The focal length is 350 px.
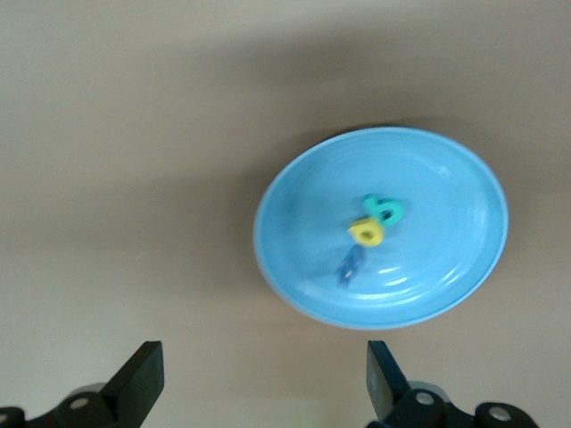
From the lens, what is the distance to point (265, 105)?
24.9 centimetres

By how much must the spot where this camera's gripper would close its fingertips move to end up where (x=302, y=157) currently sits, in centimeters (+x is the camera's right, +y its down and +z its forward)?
(2.0, -10.5, 7.7)

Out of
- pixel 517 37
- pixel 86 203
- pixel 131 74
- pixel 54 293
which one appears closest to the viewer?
pixel 517 37

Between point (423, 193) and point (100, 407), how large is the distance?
0.793 feet

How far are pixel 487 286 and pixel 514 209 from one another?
0.271ft

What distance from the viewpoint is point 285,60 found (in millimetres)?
232

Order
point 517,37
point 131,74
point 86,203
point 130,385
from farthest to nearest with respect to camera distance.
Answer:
1. point 86,203
2. point 131,74
3. point 517,37
4. point 130,385

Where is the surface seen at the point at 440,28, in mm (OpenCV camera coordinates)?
(96, -120, 216)

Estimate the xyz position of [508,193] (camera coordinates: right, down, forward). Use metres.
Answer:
(0.173, -0.019, 0.270)

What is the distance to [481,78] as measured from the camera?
0.751ft

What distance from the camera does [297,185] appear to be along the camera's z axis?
10.52 inches

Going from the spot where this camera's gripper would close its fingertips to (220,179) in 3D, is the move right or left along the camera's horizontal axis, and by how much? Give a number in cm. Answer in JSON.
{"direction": "left", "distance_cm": 4.5}

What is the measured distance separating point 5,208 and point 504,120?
42.0 cm

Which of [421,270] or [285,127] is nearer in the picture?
[285,127]

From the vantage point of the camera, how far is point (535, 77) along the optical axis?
226 millimetres

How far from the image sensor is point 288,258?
0.30 m

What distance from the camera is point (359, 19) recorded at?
0.711 feet

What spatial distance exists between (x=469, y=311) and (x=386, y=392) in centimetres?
26.3

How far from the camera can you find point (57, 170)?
28.9 cm

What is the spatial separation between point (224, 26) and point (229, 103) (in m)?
0.05

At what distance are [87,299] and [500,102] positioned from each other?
0.42 meters

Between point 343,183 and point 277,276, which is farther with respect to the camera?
point 277,276

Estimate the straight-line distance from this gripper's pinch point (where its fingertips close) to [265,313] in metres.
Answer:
0.20

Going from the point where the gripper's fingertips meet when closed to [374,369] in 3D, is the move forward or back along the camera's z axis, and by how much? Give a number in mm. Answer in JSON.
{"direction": "back", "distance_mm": 28}

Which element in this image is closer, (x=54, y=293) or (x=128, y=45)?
(x=128, y=45)

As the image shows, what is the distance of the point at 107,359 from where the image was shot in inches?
16.44

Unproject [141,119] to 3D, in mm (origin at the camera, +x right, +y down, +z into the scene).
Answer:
(-111, -74, 261)
